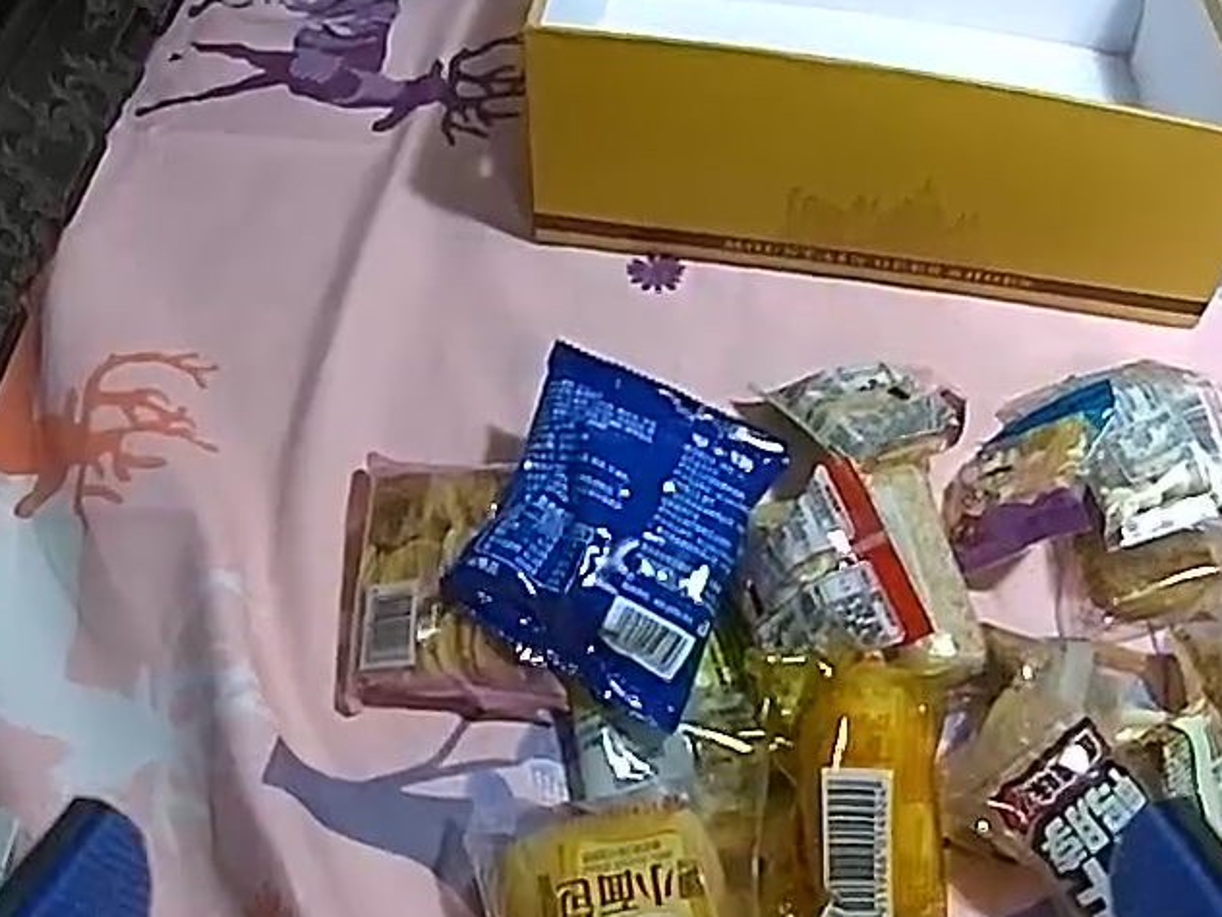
Q: Find the true width of the blue packet. Give it in cm.
A: 8.5
Q: Of the pink floral cloth and the blue packet, which one is farther from the camera?
A: pink floral cloth
Q: What's the distance to the yellow box from the camera position in cm?
A: 45.9
